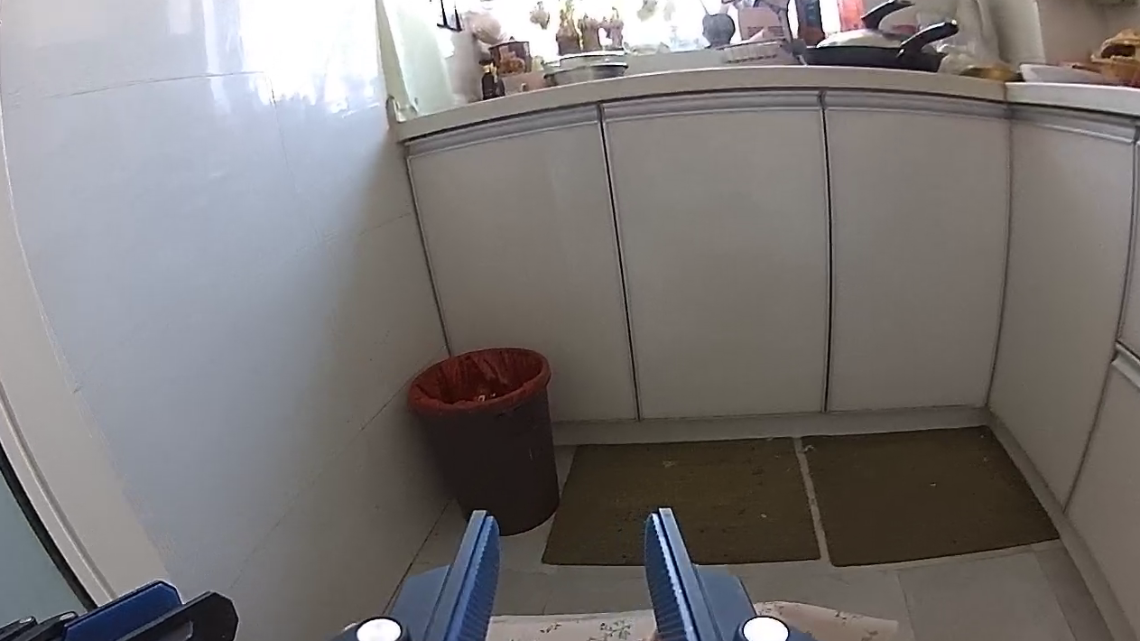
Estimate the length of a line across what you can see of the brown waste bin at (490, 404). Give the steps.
True size: about 22.4 cm
Opposite edges: (430, 446), (551, 438)
Size in the image = sqrt((551 - 430)^2 + (446 - 438)^2) = 121 px
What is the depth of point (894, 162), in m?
0.832
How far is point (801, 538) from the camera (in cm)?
91.3
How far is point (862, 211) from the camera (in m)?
0.891
